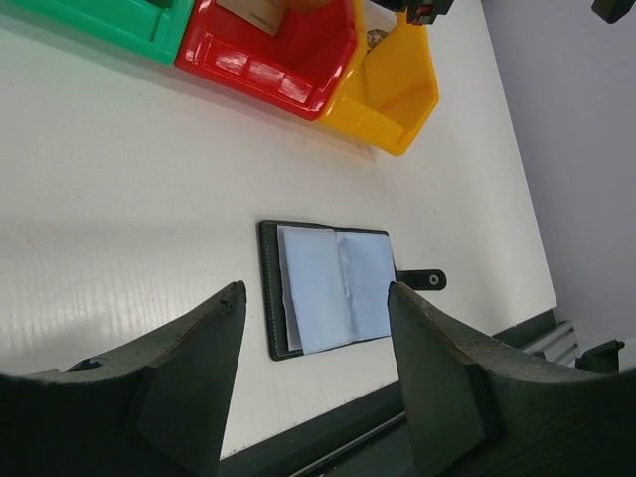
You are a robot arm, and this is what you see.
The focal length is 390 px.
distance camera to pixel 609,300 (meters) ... 0.698
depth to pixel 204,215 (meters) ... 0.258
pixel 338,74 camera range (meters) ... 0.294
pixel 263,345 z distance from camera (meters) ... 0.269
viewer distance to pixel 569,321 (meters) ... 0.741
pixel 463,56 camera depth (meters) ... 0.661
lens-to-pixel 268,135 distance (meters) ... 0.313
